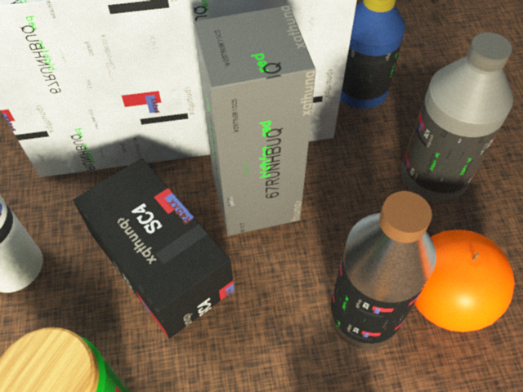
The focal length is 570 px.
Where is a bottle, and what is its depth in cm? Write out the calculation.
Position in the image: (459, 120)
Edges: (425, 96), (496, 135)
Span in the image = sqrt((496 - 425)^2 + (135 - 96)^2) = 81 px
Actual span ≈ 6.9 cm
Depth = focal length * actual span / span in the image = 570 * 6.9 / 81 = 48.6 cm
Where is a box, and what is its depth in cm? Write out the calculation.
Position in the image: (157, 246)
Edges: (109, 177), (207, 310)
Span in the image = sqrt((207 - 109)^2 + (310 - 177)^2) = 165 px
Actual span ≈ 14.4 cm
Depth = focal length * actual span / span in the image = 570 * 14.4 / 165 = 49.7 cm
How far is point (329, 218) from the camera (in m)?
0.553
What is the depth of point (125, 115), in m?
0.523
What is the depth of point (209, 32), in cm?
40.0
